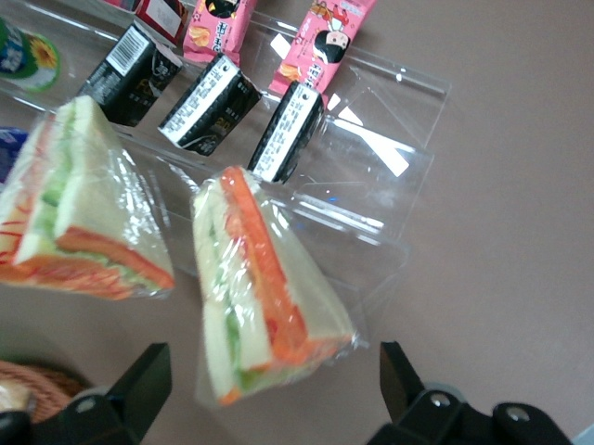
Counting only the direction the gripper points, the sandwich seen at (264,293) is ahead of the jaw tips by 0.023m.
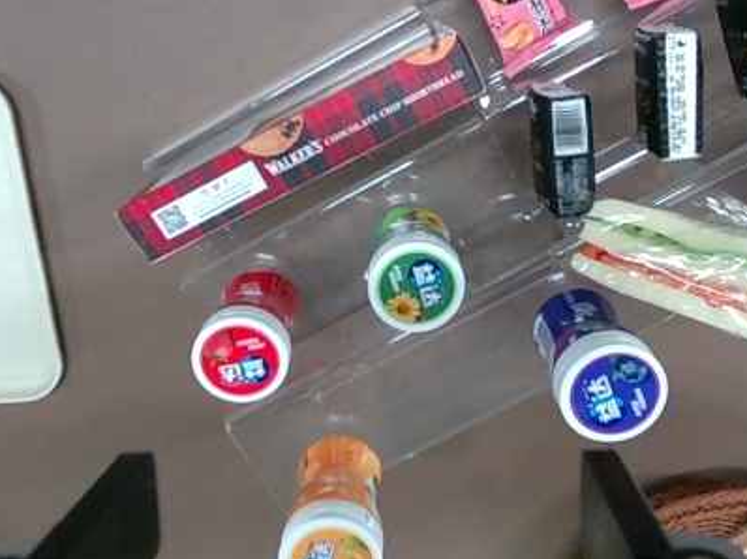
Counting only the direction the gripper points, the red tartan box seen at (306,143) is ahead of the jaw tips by 0.295m.
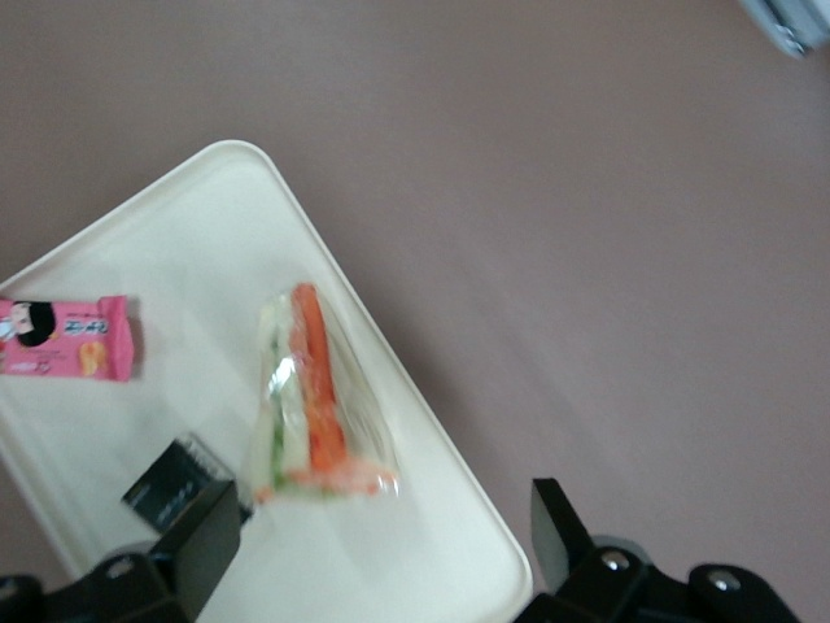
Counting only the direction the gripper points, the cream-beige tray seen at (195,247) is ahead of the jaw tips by 0.211m.
